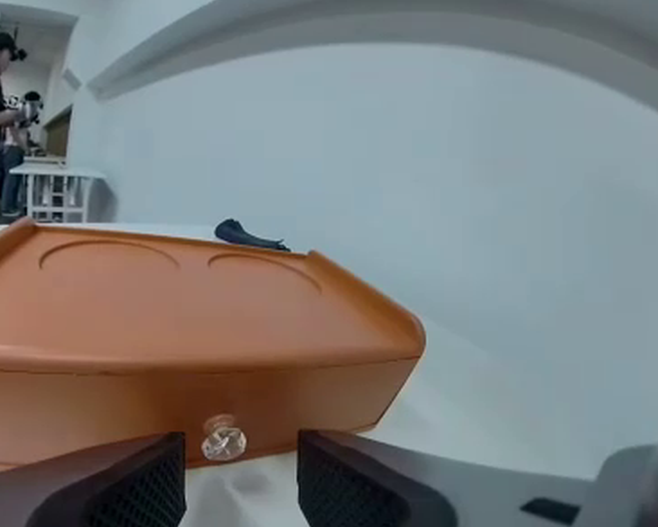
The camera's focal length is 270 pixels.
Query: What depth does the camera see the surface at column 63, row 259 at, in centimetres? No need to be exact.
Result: approx. 10 centimetres
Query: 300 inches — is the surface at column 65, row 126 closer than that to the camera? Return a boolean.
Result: true
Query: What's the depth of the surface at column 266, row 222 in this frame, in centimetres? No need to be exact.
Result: approx. 85 centimetres
